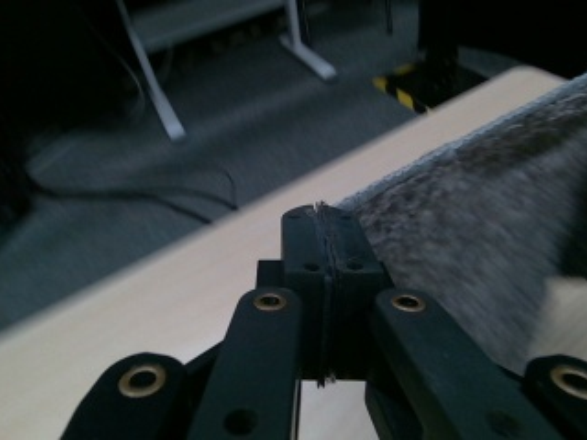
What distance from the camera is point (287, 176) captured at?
151.9cm

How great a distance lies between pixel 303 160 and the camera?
1568 mm

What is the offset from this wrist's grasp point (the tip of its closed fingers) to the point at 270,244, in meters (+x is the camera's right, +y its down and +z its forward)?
(-0.032, 0.020, 0.333)

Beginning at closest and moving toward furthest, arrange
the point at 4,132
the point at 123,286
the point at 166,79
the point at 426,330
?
1. the point at 426,330
2. the point at 123,286
3. the point at 4,132
4. the point at 166,79

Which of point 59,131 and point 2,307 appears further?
point 59,131

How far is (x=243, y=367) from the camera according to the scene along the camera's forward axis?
0.190ft

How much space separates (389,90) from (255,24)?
3.276 feet

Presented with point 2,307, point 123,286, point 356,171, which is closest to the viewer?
point 123,286

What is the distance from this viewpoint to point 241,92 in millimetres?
1975

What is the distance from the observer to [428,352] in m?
0.061

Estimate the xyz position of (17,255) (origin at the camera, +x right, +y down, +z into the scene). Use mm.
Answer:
(-1000, 129, 1405)

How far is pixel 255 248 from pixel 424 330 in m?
0.385

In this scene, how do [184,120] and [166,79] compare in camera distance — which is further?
[166,79]

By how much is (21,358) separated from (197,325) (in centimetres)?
18.4

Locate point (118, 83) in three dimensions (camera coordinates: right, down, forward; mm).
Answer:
(-846, -660, 1890)

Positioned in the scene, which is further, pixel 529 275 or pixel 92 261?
pixel 92 261

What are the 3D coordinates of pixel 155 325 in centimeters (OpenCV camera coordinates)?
(-13.9, 10.6, 39.6)

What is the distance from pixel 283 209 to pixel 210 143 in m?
1.322

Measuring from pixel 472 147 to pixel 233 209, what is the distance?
130.3cm

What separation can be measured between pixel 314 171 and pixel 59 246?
0.974 meters

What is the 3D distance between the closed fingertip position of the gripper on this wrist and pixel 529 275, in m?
0.116

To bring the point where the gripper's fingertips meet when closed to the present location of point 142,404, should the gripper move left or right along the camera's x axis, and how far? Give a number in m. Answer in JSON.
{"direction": "left", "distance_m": 0.027}

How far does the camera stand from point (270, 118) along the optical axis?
5.884 feet

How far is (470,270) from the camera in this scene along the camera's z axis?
0.553 ft

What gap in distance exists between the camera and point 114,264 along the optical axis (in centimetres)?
131.7

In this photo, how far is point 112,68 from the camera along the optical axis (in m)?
1.839

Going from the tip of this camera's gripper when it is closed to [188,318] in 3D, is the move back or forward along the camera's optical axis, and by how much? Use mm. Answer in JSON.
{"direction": "forward", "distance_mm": 282}
